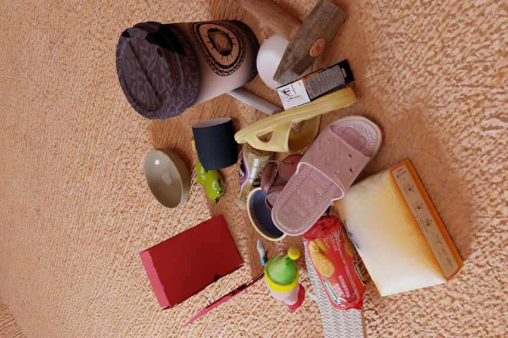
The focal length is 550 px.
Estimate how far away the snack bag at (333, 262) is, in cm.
95.8
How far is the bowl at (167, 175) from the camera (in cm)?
132.9
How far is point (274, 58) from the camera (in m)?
0.968
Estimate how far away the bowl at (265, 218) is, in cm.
109.6
